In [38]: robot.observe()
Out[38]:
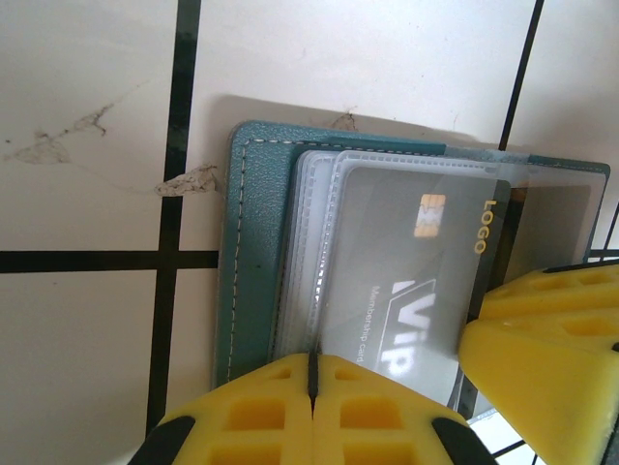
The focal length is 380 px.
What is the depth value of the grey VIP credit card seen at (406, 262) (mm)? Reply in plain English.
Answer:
It's roughly 98 mm from the lens.
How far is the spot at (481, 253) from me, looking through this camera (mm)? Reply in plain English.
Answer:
About 112 mm from the camera.
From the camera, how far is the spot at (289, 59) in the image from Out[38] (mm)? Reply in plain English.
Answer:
The camera is 78 mm from the spot at (289, 59) in the image from Out[38].
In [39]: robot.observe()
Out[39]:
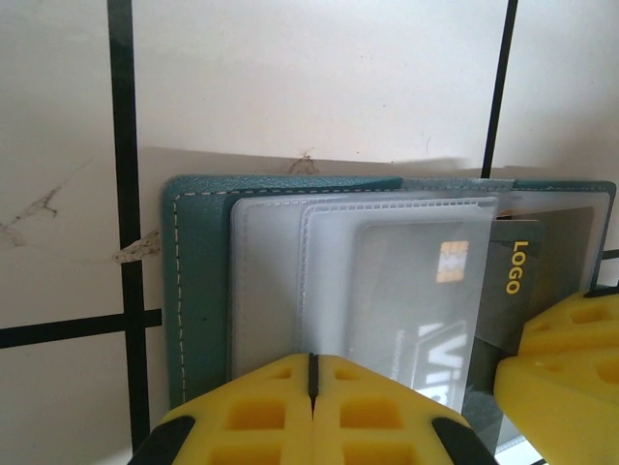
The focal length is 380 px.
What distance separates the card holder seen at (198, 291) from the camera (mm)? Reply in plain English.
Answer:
78 mm.
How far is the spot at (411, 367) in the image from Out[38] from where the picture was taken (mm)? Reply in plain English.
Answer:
Maybe 110 mm.
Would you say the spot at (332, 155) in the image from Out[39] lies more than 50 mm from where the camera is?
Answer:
Yes
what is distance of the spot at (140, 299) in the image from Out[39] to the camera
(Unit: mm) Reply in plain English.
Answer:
The camera is 80 mm from the spot at (140, 299) in the image from Out[39].
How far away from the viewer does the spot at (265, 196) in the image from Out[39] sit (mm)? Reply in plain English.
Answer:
Around 78 mm.
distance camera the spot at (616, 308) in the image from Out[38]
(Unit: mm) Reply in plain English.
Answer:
Its depth is about 98 mm.
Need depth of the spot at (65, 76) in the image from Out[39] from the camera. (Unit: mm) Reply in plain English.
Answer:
Its depth is about 65 mm.
